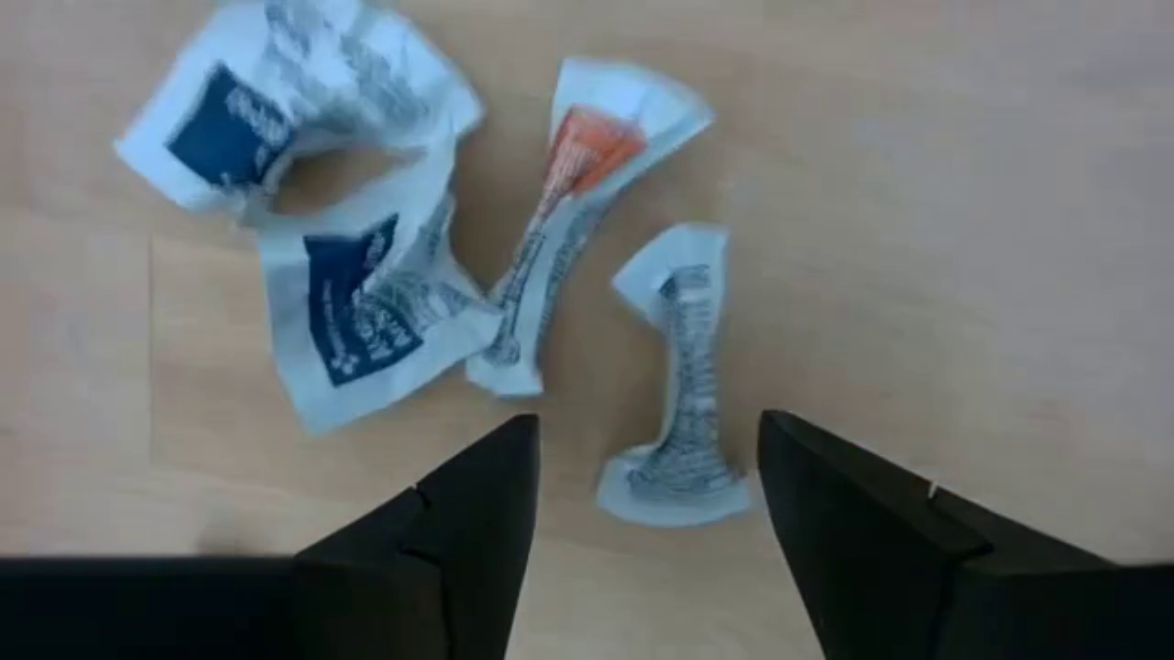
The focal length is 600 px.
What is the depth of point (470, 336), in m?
0.110
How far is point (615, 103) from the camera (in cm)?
10.0
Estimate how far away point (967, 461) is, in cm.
11.6
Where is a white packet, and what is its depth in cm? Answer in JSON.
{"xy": [380, 314], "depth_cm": 10.4}
